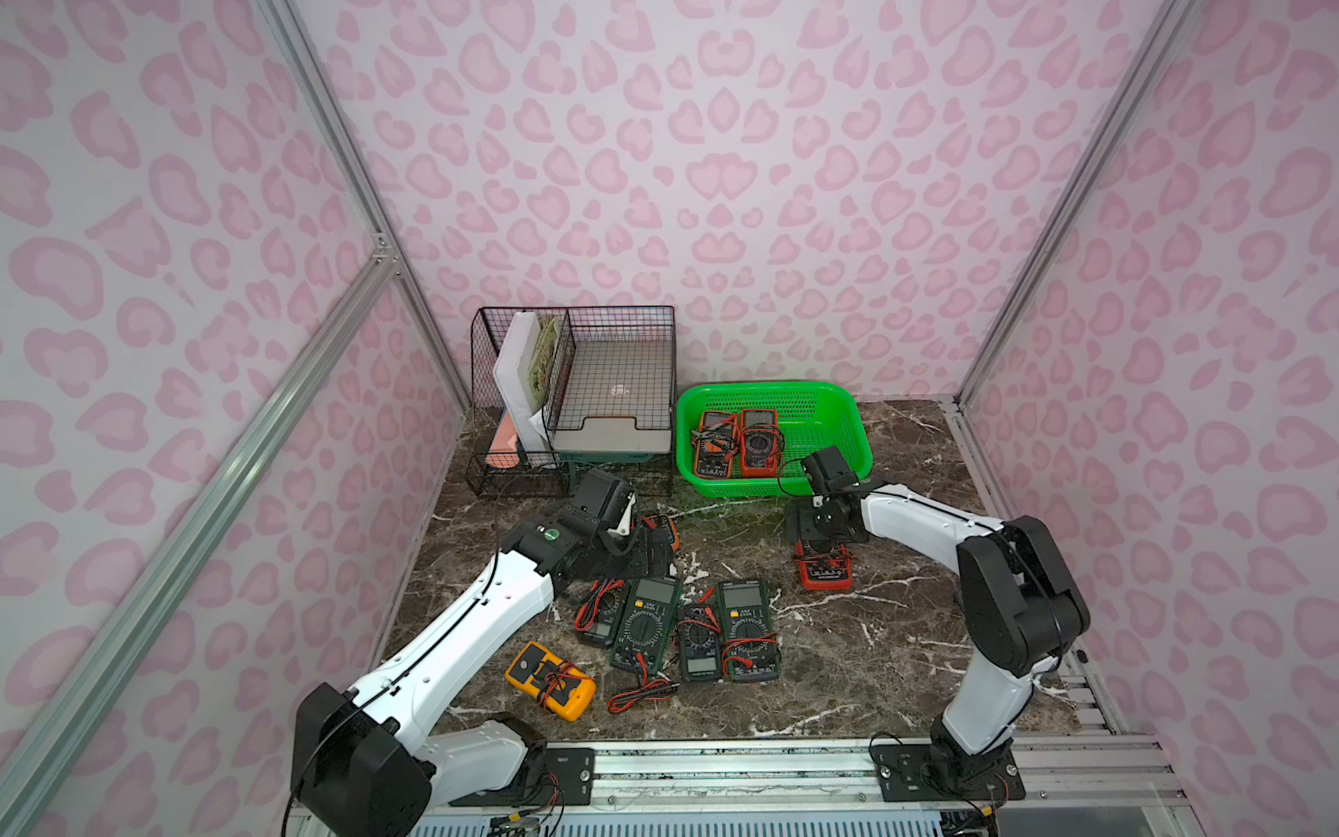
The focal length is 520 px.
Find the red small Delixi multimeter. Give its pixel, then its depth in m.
(761, 441), 1.081 m
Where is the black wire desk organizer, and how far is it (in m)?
(561, 381), 1.081 m
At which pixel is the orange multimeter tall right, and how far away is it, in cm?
(716, 436), 109.8 cm
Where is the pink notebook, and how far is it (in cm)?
(505, 453), 105.7 cm
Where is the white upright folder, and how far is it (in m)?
(526, 369), 0.965 m
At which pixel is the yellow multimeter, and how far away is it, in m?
(562, 688), 0.786 m
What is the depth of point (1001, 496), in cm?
111.2
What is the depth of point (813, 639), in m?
0.88
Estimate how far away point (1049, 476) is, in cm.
100.1
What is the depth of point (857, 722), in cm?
79.8
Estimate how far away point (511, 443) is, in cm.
106.1
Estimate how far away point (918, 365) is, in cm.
120.1
